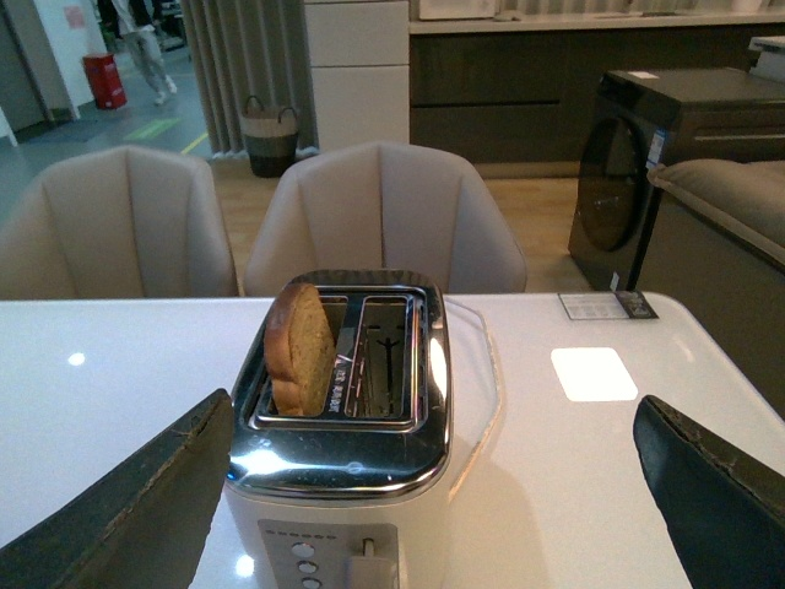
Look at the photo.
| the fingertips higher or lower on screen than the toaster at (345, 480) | higher |
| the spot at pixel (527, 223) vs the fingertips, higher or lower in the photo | higher |
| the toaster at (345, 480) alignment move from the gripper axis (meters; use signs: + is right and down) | (-0.035, 0.154) |
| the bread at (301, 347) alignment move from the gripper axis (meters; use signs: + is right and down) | (-0.073, 0.132) |
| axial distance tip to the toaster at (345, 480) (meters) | 0.110 |
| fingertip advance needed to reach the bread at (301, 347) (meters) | 0.206 |
